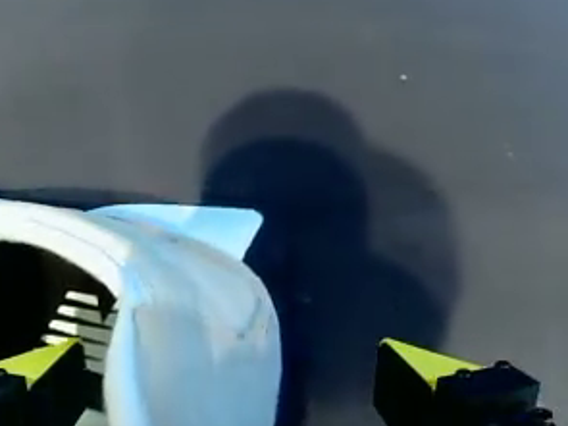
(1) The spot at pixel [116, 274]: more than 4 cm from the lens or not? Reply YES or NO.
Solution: YES
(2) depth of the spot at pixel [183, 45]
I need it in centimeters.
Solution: approximately 17.1 cm
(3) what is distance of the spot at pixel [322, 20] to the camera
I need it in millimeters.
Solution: approximately 173 mm
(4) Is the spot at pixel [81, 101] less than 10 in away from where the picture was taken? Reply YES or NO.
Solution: YES
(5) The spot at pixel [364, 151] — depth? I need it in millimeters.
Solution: approximately 172 mm
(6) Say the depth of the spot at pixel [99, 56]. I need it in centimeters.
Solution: approximately 16.9 cm
